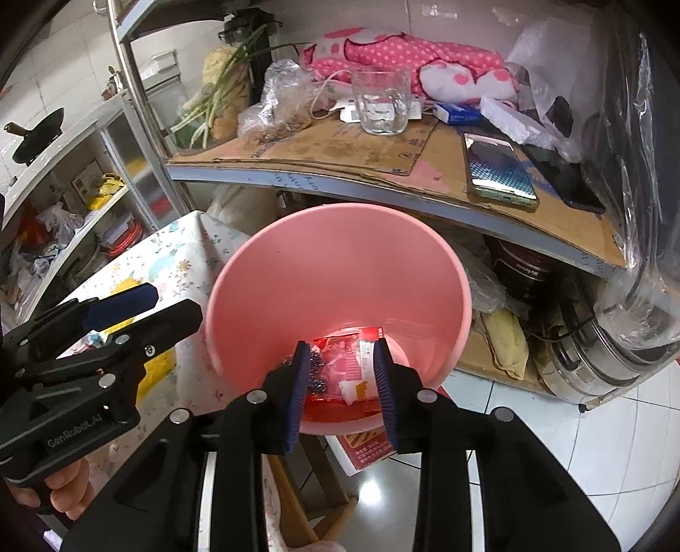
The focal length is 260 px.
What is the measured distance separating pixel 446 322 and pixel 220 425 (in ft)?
0.630

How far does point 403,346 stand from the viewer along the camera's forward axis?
0.377m

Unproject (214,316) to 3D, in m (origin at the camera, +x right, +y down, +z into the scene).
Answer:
(-0.109, 0.031, 0.205)

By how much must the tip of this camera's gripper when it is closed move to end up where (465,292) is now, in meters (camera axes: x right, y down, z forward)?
(0.093, -0.027, 0.053)

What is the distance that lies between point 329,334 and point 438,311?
0.703 feet

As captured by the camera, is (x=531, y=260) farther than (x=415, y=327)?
Yes

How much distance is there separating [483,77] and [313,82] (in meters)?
0.279

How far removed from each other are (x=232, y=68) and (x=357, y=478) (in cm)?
87.9

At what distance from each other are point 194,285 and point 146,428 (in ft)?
0.510

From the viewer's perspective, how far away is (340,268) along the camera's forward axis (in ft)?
1.039

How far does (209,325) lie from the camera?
196 mm

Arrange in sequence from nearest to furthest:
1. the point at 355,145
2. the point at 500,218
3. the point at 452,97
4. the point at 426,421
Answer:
the point at 426,421 → the point at 500,218 → the point at 355,145 → the point at 452,97

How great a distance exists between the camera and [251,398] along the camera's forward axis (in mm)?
76

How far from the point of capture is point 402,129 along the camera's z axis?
30.7cm

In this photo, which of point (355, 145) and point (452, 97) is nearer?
point (355, 145)

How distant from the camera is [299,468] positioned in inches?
18.13

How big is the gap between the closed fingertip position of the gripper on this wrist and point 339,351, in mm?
255

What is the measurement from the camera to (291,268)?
295mm

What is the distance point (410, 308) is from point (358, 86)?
0.953ft

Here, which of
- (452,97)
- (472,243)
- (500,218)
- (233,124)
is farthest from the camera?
(472,243)

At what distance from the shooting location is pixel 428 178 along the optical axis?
247 millimetres

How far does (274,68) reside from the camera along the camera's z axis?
0.259 meters

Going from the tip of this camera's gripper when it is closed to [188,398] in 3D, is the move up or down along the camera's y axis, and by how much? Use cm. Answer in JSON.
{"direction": "down", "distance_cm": 5.7}

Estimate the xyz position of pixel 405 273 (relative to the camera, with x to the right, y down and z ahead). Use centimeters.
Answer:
(6.9, -0.7, 27.4)

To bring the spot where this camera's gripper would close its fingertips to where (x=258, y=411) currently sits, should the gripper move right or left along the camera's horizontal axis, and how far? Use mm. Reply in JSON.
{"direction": "left", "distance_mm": 27}

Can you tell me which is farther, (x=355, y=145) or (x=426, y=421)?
(x=355, y=145)

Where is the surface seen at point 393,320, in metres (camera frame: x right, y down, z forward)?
(0.073, 0.056, 0.358)
